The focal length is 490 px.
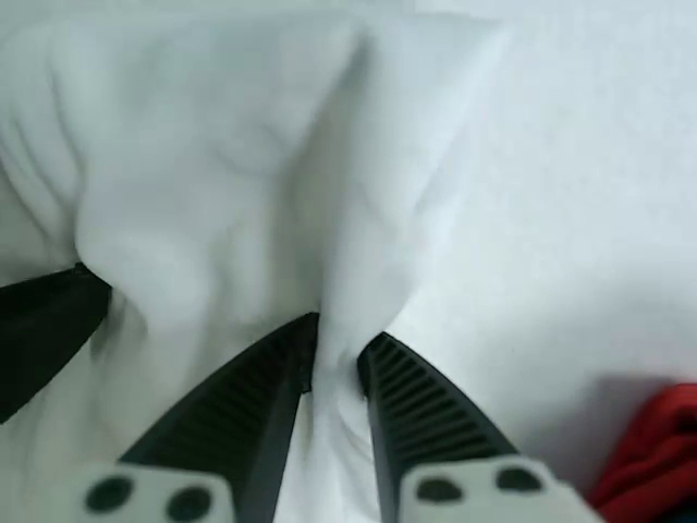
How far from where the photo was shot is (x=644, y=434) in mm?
159

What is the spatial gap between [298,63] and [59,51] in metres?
0.063

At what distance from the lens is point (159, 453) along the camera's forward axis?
0.081 m

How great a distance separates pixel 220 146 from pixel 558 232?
0.347 feet

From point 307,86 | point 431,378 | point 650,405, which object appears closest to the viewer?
point 431,378

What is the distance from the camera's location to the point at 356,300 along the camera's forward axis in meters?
0.143

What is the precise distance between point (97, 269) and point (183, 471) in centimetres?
8.5

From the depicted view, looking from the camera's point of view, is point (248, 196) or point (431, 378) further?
point (248, 196)

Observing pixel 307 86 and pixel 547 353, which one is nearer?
pixel 307 86

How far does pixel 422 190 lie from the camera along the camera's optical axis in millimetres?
141

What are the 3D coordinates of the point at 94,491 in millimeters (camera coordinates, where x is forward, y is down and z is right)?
(71, 33, -38)

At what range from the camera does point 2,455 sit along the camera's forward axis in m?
0.174

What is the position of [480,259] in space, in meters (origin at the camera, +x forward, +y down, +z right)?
(0.158, -0.001, 0.039)

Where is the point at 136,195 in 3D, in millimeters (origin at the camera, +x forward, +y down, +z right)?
(140, -19, -63)

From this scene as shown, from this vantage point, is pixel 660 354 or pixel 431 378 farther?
pixel 660 354

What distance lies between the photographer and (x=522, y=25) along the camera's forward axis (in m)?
0.137

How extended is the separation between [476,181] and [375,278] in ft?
0.142

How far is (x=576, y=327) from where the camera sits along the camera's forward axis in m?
0.165

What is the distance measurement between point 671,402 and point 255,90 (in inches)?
6.12

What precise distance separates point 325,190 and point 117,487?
0.091 meters

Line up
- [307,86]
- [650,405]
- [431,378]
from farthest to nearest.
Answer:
[650,405], [307,86], [431,378]

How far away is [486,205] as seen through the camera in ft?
0.500

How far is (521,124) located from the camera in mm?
145
